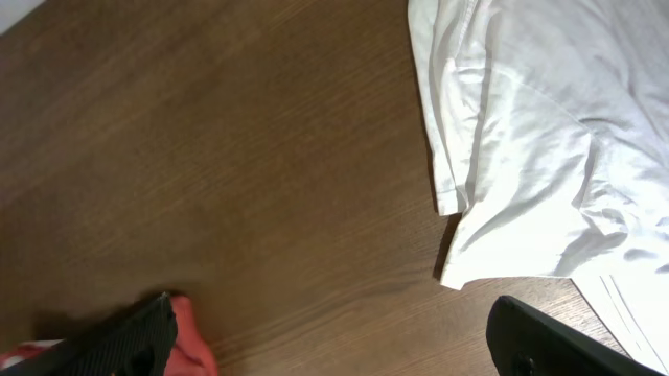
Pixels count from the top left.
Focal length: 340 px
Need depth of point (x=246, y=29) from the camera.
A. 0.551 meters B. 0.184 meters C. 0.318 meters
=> C
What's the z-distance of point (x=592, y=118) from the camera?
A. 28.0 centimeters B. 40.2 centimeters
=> A
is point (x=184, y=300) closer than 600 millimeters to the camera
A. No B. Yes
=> B
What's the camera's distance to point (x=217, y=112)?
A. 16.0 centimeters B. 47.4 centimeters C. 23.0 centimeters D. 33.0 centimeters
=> D
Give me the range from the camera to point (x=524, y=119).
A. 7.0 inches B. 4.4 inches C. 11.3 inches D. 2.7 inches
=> C
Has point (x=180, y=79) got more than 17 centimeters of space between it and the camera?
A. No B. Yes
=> B
